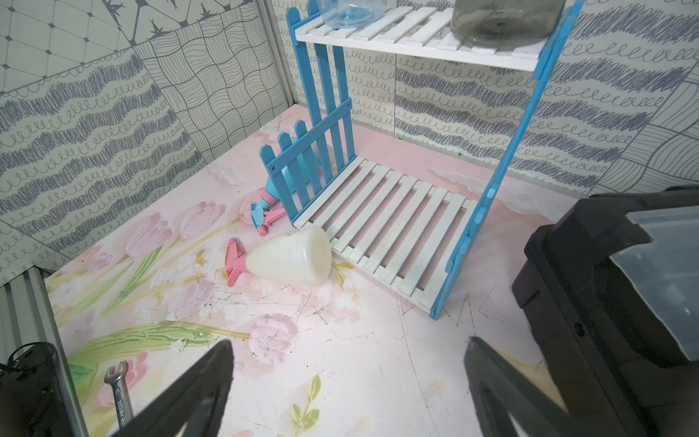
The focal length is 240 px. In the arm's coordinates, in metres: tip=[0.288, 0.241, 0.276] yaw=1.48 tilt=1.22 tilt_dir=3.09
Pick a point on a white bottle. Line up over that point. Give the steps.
White bottle: pixel (291, 260)
Where the gripper would land: (372, 423)
Gap right in the image: about -0.100 m
Gap up in the image: about 0.162 m
Image right, in the arm's axes = (cos(yaw), sin(yaw)) = (cos(1.48), sin(1.48)) = (0.091, 0.996)
Image up, in the arm's axes = (-sin(yaw), cos(yaw)) = (-0.996, 0.091)
Move = gap right * image right + gap up * image up = -0.100 * (0.091, 0.996) + 0.162 * (-0.996, 0.091) = (-0.170, -0.085) m
Goal = tip + move = (0.288, 0.241) + (-0.170, -0.085) = (0.118, 0.156) m
Distance to move = sqrt((-0.170)^2 + (-0.085)^2) = 0.190 m
Lined up to begin with (within 0.02 m)? 0.190 >= 0.02, so no
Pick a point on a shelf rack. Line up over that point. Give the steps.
Shelf rack: pixel (393, 227)
Where the gripper would land: (372, 423)
Gap right in the image: about 0.054 m
Gap up in the image: about 0.246 m
Image right, in the arm's axes = (cos(yaw), sin(yaw)) = (cos(1.48), sin(1.48)) = (0.091, 0.996)
Image up, in the arm's axes = (-sin(yaw), cos(yaw)) = (-0.996, 0.091)
Move = gap right * image right + gap up * image up = 0.054 * (0.091, 0.996) + 0.246 * (-0.996, 0.091) = (-0.240, 0.076) m
Goal = tip + move = (0.288, 0.241) + (-0.240, 0.076) = (0.048, 0.317) m
Distance to move = sqrt((-0.240)^2 + 0.076^2) = 0.252 m
Lined up to begin with (within 0.02 m)? 0.252 >= 0.02, so no
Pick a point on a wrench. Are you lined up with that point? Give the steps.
Wrench: pixel (119, 394)
Where the gripper would land: (372, 423)
Gap right in the image: about -0.342 m
Gap up in the image: about 0.028 m
Image right, in the arm's axes = (cos(yaw), sin(yaw)) = (cos(1.48), sin(1.48)) = (0.091, 0.996)
Image up, in the arm's axes = (-sin(yaw), cos(yaw)) = (-0.996, 0.091)
Move = gap right * image right + gap up * image up = -0.342 * (0.091, 0.996) + 0.028 * (-0.996, 0.091) = (-0.059, -0.338) m
Goal = tip + move = (0.288, 0.241) + (-0.059, -0.338) = (0.229, -0.097) m
Distance to move = sqrt((-0.059)^2 + (-0.338)^2) = 0.343 m
Lined up (within 0.02 m)? 0.343 >= 0.02, so no
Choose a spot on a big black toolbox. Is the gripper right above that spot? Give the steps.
Big black toolbox: pixel (612, 302)
Where the gripper would land: (372, 423)
Gap right in the image: about 0.205 m
Gap up in the image: about 0.061 m
Image right, in the arm's axes = (cos(yaw), sin(yaw)) = (cos(1.48), sin(1.48)) = (0.091, 0.996)
Image up, in the arm's axes = (-sin(yaw), cos(yaw)) = (-0.996, 0.091)
Move = gap right * image right + gap up * image up = 0.205 * (0.091, 0.996) + 0.061 * (-0.996, 0.091) = (-0.042, 0.210) m
Goal = tip + move = (0.288, 0.241) + (-0.042, 0.210) = (0.246, 0.451) m
Distance to move = sqrt((-0.042)^2 + 0.210^2) = 0.214 m
Lined up (within 0.02 m)? 0.214 >= 0.02, so no
